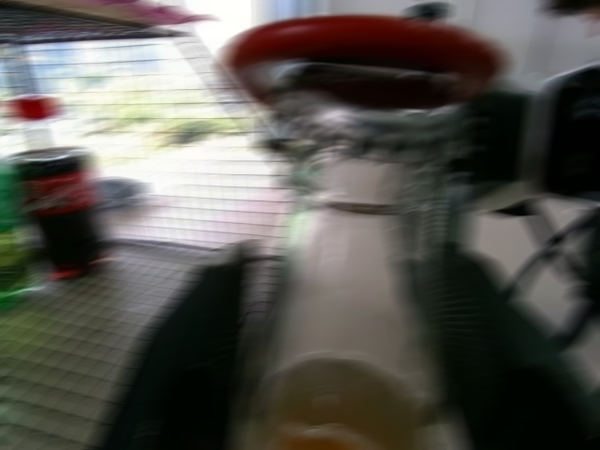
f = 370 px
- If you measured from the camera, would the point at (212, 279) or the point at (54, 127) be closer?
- the point at (212, 279)
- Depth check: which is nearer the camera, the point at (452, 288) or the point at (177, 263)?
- the point at (452, 288)
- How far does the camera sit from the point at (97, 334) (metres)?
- 0.273 m
